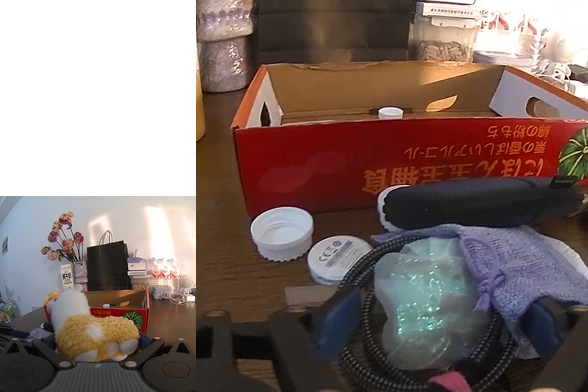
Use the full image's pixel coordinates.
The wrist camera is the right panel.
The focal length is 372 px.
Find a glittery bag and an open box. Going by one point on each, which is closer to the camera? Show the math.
Glittery bag: at (425, 304), depth ≈ 14.2 cm
Open box: at (422, 161), depth ≈ 26.8 cm
Depths: 14.2 < 26.8
Answer: glittery bag
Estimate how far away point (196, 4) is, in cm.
43.5
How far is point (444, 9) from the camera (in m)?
0.545
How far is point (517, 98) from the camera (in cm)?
46.9
